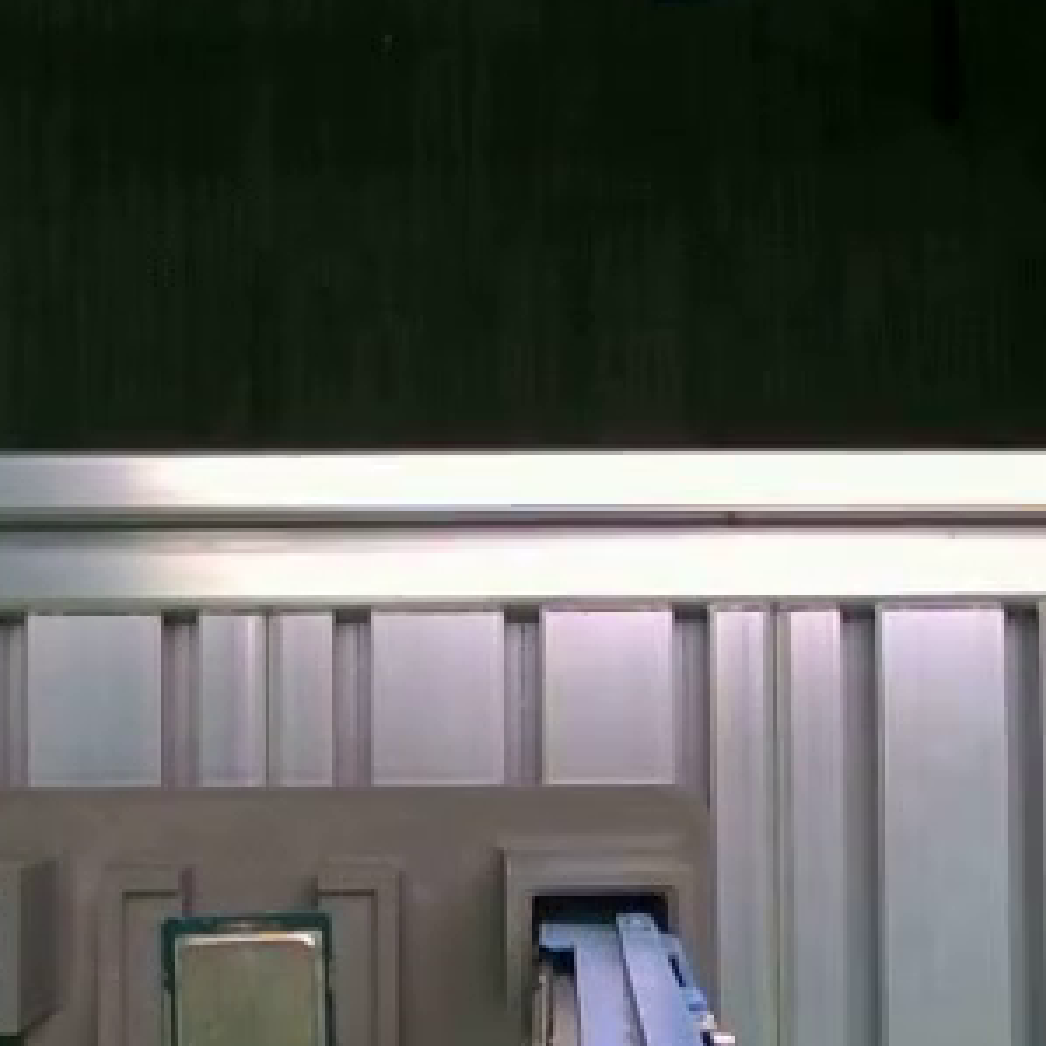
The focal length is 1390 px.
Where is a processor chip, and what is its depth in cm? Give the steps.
Location: (253, 974)
Endpoints: (170, 1004), (330, 999)
Span in the image = sqrt((330 - 170)^2 + (1004 - 999)^2) = 160 px
True span ≈ 3.5 cm
Distance = focal length * true span / span in the image = 1390 * 3.5 / 160 = 30.4 cm
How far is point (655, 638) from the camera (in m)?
0.33
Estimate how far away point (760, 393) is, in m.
1.15
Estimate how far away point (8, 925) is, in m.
0.29
